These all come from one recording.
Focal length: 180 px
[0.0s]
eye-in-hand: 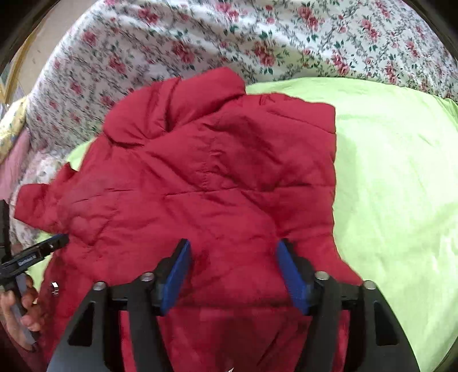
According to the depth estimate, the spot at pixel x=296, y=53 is 0.215 m from the camera.
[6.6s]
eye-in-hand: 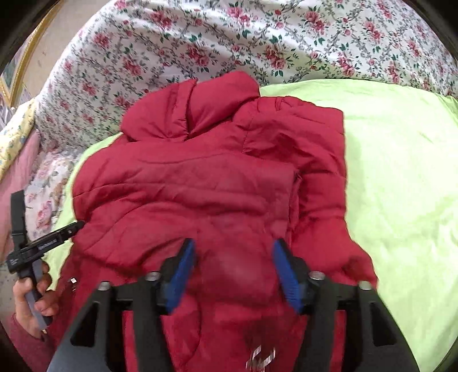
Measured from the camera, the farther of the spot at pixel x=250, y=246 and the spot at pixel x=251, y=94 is the spot at pixel x=251, y=94.
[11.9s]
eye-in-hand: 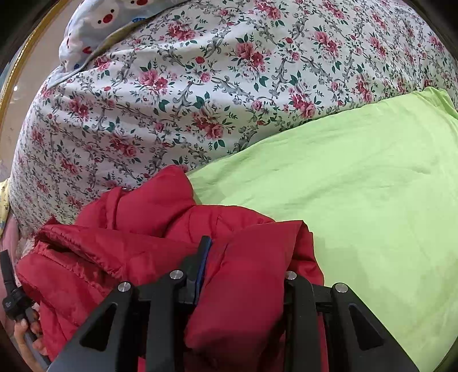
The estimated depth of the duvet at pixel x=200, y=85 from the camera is 0.208 m.
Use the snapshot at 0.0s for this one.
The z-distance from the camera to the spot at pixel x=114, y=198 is 0.152 m.
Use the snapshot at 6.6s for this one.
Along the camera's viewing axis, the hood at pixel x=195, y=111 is 0.243 m out.
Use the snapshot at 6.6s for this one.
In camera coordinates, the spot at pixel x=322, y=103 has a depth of 0.234 m.
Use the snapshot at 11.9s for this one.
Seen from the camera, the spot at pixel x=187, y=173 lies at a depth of 0.284 m.
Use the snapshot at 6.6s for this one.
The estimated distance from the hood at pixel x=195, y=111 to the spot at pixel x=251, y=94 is 0.090 m.
